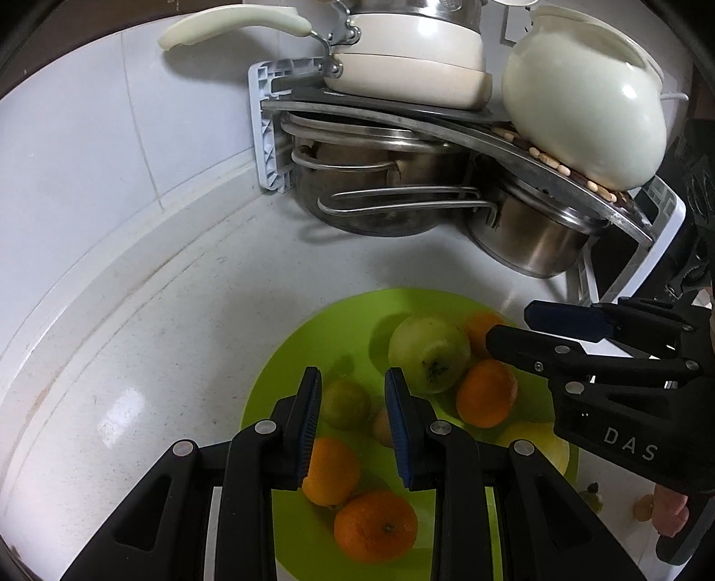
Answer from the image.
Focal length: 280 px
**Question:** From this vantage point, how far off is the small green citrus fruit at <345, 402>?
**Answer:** 139 mm.

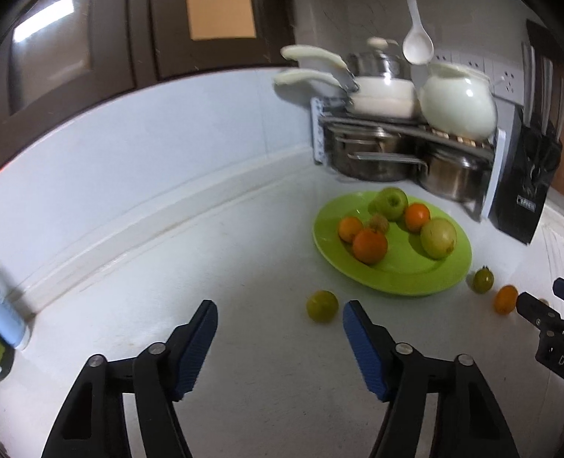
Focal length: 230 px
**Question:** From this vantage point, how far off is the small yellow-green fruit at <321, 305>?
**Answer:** 189 mm.

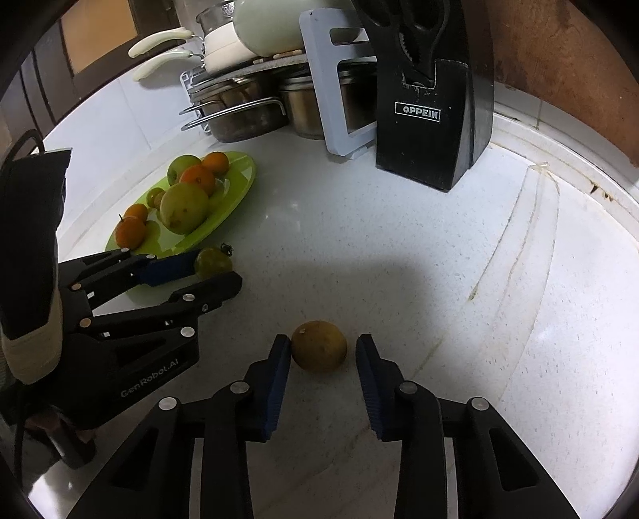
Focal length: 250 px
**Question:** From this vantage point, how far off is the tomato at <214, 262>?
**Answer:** 158 mm.

